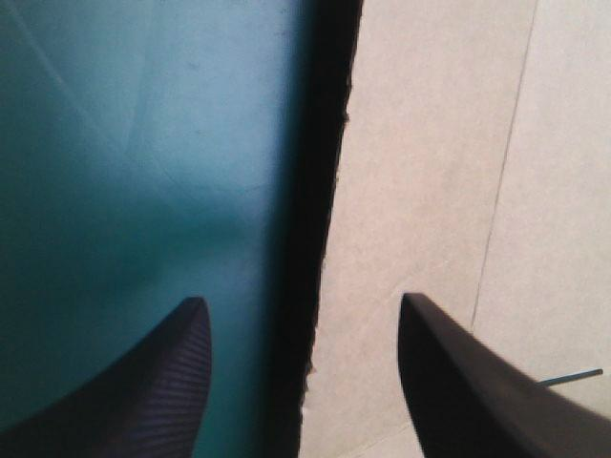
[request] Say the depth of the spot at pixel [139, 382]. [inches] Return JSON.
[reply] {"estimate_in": 3.1}
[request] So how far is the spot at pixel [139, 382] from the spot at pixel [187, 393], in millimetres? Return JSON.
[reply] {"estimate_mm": 21}
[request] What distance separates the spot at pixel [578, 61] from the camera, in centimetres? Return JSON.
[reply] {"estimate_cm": 24.5}
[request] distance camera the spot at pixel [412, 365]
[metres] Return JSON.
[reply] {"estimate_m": 0.107}
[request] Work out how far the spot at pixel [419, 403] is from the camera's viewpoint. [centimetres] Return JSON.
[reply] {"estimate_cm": 10.3}
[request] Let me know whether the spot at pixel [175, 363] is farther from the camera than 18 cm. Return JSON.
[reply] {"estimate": false}
